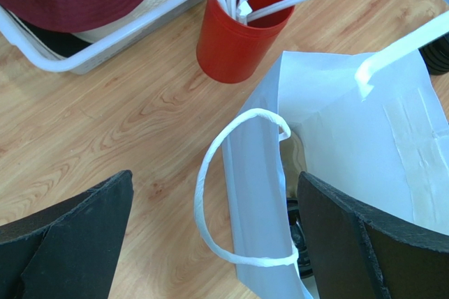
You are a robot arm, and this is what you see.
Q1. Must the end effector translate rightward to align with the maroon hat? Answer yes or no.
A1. No

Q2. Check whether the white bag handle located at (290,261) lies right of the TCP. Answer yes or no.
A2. Yes

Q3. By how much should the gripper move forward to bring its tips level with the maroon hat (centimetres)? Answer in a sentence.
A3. It's 25.9 centimeters.

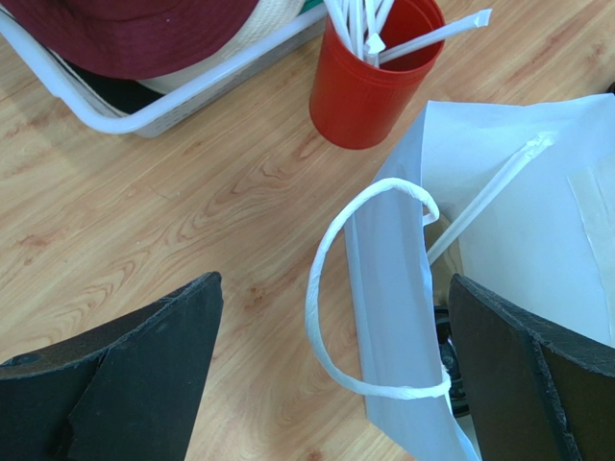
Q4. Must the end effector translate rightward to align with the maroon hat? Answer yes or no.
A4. No

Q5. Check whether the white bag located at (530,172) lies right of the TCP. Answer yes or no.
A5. Yes

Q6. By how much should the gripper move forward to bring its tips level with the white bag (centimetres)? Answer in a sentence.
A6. It's 15.3 centimeters.

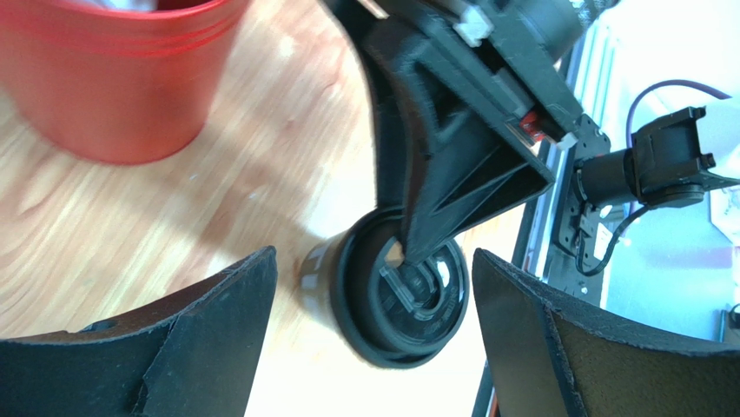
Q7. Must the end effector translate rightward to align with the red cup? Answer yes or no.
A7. No

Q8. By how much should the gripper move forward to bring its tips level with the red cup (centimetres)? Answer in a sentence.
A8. It's 4.1 centimeters.

